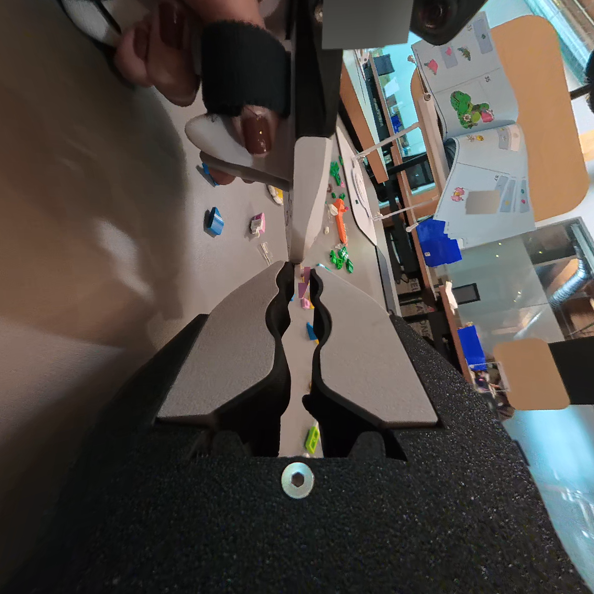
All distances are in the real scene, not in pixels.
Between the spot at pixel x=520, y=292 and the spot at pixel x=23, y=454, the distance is 436.7 centimetres.
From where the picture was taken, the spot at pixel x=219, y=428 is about 6.4 centimetres away.
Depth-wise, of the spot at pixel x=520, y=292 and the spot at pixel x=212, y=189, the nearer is the spot at pixel x=212, y=189.
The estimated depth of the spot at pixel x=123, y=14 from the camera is 10.9 centimetres.
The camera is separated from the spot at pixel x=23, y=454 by 7.8 centimetres.
